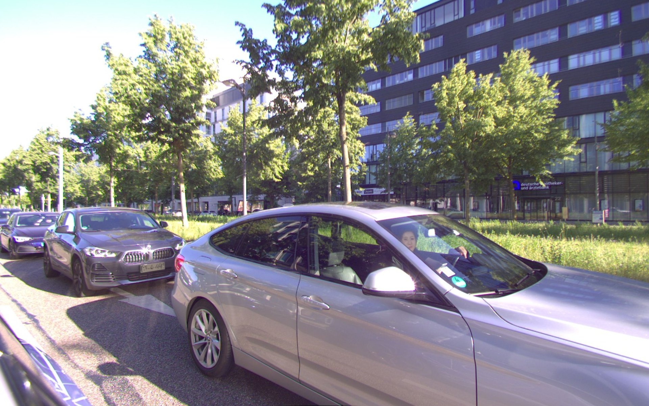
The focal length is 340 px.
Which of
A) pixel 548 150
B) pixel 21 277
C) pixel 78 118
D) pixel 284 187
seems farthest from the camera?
pixel 284 187

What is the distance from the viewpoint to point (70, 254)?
603 cm

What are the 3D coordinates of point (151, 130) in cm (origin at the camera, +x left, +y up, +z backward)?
(797, 329, -1604)

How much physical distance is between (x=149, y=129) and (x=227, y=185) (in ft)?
119

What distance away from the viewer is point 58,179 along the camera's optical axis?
3312 cm

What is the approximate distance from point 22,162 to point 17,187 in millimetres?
3346

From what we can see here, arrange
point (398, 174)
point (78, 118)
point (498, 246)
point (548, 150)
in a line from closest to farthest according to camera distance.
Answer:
1. point (498, 246)
2. point (78, 118)
3. point (548, 150)
4. point (398, 174)

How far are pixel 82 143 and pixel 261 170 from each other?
13.5m

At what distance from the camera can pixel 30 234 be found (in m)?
10.2

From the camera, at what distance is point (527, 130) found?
2476cm

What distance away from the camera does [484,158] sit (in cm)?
2702

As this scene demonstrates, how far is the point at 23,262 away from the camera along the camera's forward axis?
384 inches

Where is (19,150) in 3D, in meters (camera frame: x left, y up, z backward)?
(44.65, 7.50, -50.25)

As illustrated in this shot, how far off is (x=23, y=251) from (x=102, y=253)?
22.2 ft

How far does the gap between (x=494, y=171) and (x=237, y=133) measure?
916 inches

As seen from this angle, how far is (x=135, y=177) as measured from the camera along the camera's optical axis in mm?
45116

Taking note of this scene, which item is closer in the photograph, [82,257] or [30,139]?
[82,257]

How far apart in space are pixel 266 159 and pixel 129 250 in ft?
81.5

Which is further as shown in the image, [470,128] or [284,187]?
[284,187]

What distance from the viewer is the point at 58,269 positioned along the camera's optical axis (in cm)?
702

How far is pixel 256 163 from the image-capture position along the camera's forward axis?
100ft

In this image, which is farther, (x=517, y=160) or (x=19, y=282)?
(x=517, y=160)

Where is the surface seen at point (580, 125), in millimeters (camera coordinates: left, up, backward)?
(-27392, 7810, -35384)
